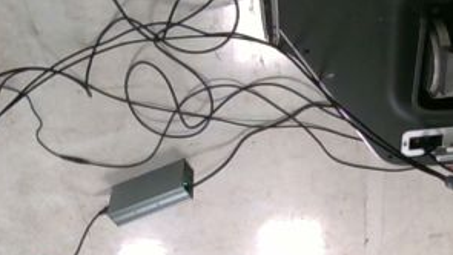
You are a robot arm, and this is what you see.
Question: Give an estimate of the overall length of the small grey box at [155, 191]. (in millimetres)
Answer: approximately 218 mm

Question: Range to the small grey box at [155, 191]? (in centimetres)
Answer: approximately 140.6 cm

